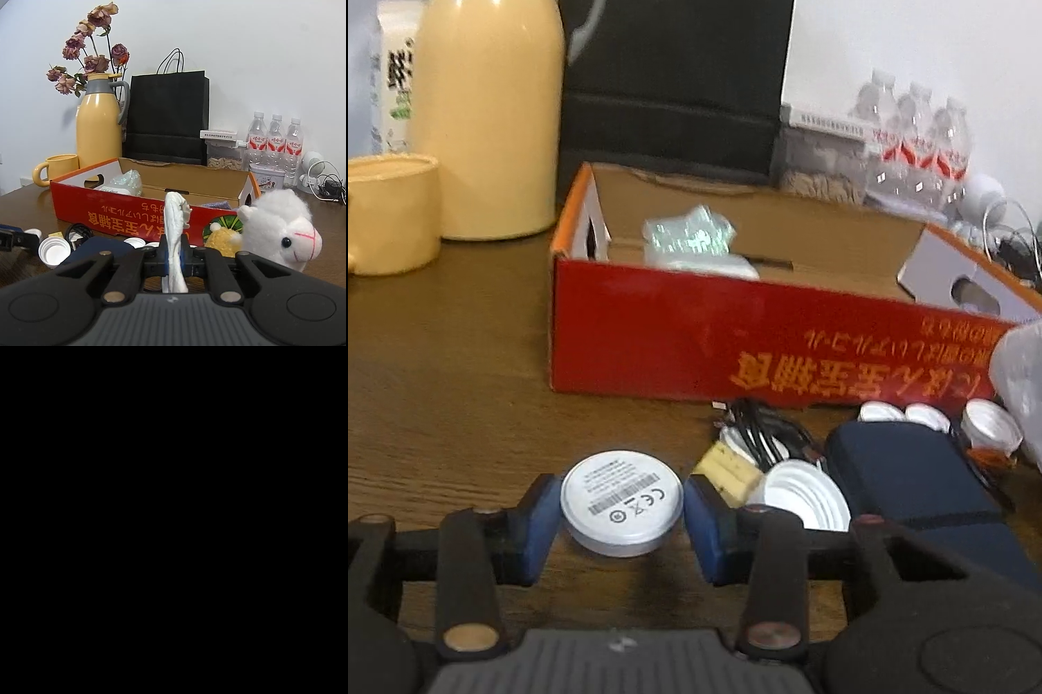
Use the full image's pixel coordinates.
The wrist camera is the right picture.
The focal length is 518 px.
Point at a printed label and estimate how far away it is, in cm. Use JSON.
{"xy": [623, 510], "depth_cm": 14.0}
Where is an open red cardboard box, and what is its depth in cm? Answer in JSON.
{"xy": [766, 340], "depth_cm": 23.4}
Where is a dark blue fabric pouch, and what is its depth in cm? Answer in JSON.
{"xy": [919, 486], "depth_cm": 17.6}
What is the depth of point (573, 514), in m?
0.139
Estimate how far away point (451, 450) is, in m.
0.211
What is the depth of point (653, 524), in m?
0.135
